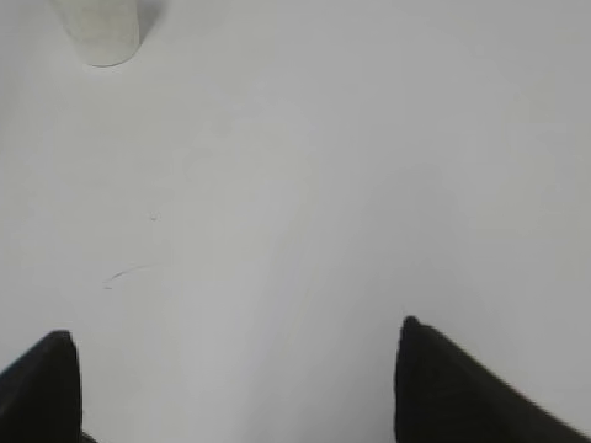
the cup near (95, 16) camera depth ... 44.8 centimeters.
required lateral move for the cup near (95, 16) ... Left.
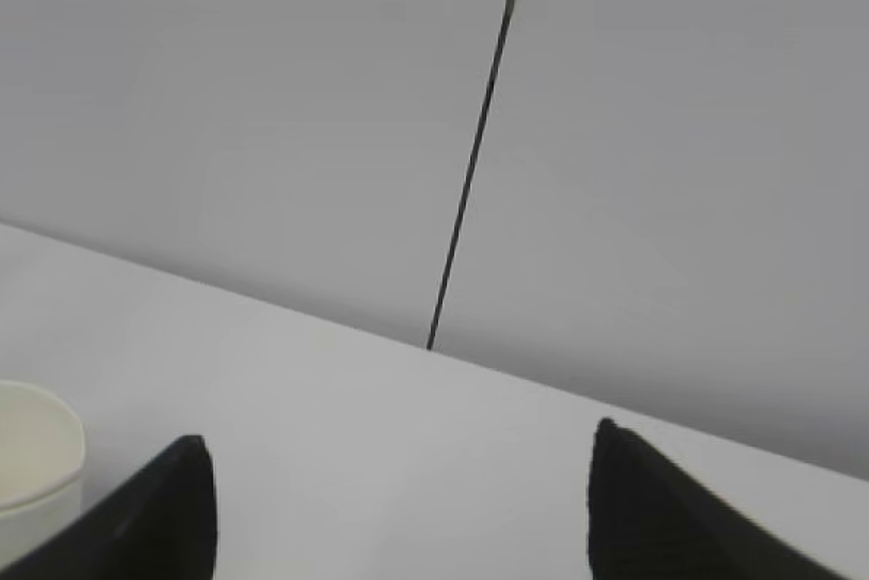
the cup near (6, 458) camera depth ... 30.7 centimeters.
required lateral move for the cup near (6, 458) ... Left.
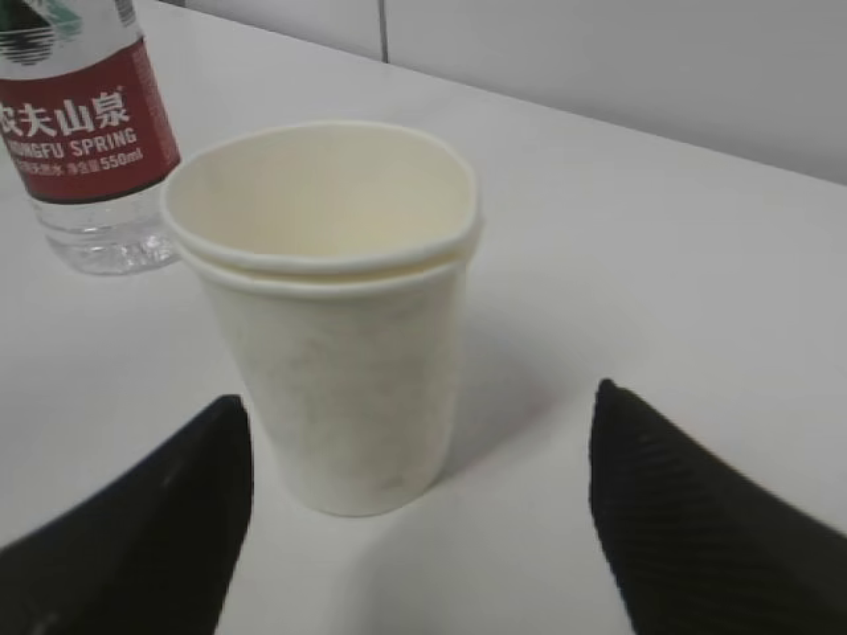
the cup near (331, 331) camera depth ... 14.0 centimeters.
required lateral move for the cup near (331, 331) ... Left.
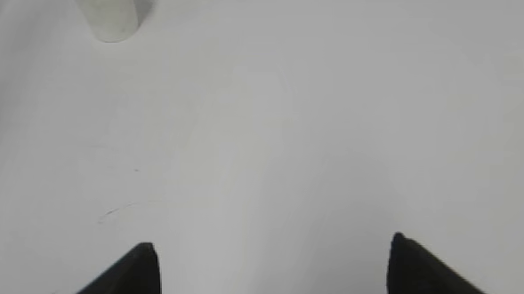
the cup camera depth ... 45.6 centimeters.
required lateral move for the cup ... Left.
